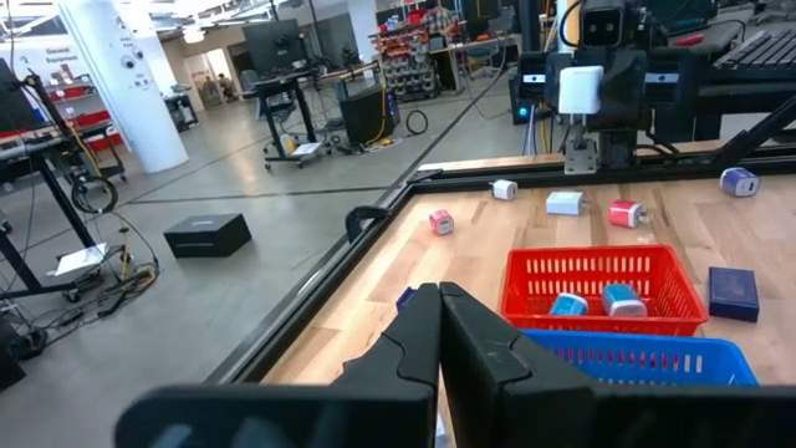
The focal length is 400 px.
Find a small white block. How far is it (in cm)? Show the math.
Position in the image: (565, 200)
Opposite edges: (546, 203), (581, 203)
Span in the image = 581 - 546 = 35 px
Physical span: about 4.9 cm
Depth = focal length * physical span / span in the image = 400 * 4.9 / 35 = 56.0 cm
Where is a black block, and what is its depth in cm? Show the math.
Position in the image: (208, 235)
Opposite edges: (164, 235), (250, 235)
Span in the image = 250 - 164 = 86 px
Physical span: about 61.9 cm
Depth = focal length * physical span / span in the image = 400 * 61.9 / 86 = 287.9 cm
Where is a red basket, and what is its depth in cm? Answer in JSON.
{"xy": [549, 271], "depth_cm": 42.9}
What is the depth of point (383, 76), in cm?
491.7
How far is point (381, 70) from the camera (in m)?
4.872
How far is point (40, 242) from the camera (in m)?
3.609
